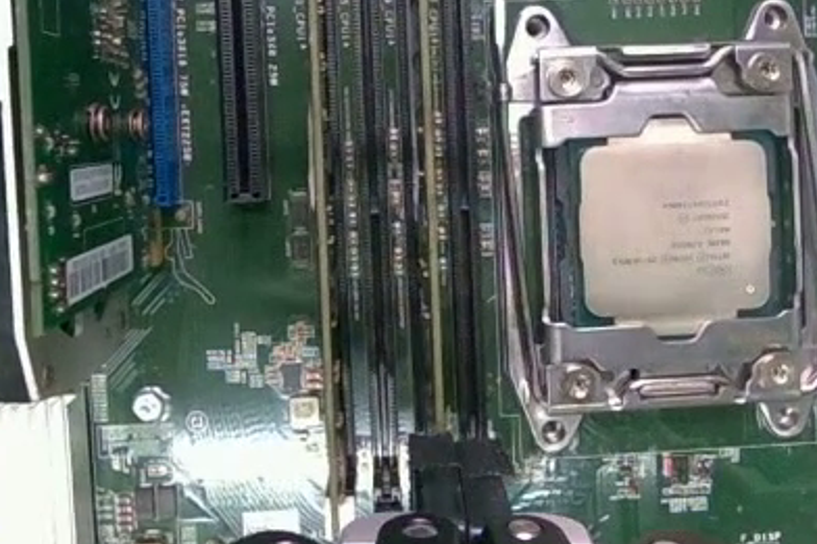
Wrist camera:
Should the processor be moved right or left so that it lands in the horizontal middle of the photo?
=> left
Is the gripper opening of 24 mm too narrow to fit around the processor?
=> yep
